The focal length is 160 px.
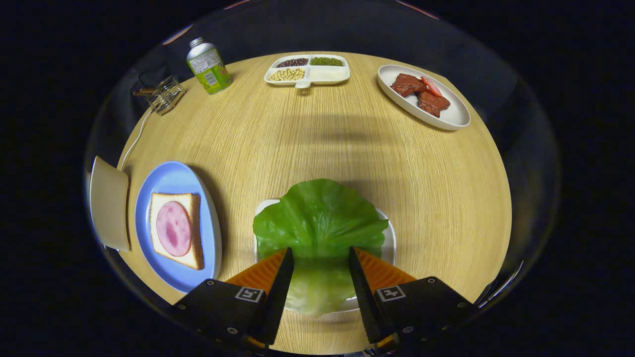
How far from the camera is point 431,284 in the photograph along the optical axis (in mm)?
58

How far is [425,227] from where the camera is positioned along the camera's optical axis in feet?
0.53

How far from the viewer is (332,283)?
0.404 feet

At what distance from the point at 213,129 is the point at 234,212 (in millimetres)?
168

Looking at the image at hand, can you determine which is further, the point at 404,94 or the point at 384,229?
the point at 404,94

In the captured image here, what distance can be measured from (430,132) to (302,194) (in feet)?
0.73

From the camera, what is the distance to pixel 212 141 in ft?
0.67

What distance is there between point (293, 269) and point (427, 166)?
8.36 inches

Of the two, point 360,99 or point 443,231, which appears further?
point 360,99

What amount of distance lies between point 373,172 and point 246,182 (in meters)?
0.15

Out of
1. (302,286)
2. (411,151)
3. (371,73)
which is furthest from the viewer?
(371,73)

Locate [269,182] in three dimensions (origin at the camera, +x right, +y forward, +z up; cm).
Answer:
(-6.1, 18.2, 0.3)

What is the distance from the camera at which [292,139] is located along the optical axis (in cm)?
19.9

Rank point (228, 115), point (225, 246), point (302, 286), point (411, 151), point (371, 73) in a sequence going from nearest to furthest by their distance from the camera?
point (302, 286) < point (225, 246) < point (411, 151) < point (228, 115) < point (371, 73)

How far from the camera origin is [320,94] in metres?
0.22

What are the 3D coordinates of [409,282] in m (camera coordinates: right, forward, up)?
(0.051, 0.068, -0.065)

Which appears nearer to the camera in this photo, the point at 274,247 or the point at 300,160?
the point at 274,247

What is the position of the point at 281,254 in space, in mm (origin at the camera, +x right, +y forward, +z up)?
(-35, 126, -69)

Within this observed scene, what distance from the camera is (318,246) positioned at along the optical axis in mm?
134

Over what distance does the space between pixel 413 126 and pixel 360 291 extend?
247 millimetres

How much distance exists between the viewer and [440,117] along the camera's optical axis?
0.21 metres

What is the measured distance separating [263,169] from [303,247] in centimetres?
11.5

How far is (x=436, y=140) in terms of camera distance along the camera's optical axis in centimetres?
19.8
